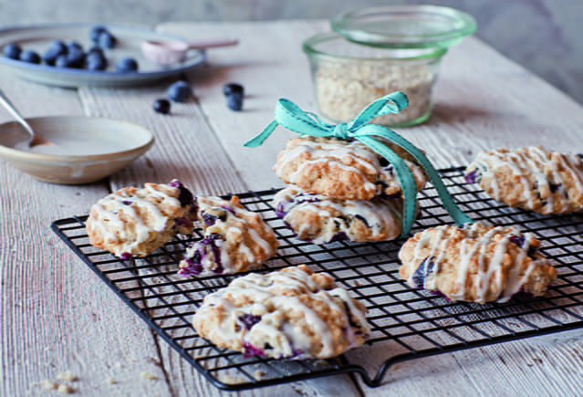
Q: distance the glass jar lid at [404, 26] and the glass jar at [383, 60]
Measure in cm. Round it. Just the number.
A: 10
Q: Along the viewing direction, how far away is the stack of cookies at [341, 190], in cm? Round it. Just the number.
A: 52
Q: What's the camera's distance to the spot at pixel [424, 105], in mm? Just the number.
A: 726
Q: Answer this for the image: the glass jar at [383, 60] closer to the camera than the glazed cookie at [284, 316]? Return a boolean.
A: False
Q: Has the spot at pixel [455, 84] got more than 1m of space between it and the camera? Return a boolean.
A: False
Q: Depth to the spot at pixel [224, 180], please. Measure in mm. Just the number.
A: 632
